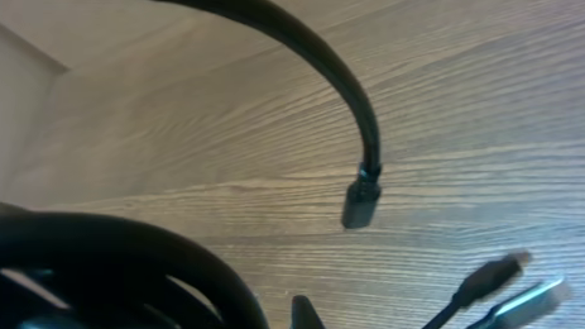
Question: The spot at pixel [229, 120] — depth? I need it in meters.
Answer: The camera is 0.581 m from the spot at pixel [229, 120].

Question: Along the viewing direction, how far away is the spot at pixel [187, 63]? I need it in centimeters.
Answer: It's 71.2 cm away.

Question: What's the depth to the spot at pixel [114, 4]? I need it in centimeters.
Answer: Somewhere near 79.8 cm.

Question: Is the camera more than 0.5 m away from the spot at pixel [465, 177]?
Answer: No.

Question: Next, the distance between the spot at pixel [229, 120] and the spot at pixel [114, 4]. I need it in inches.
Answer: Straight line: 16.7 in.

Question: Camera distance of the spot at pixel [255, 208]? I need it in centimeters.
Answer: Depth: 48.3 cm.

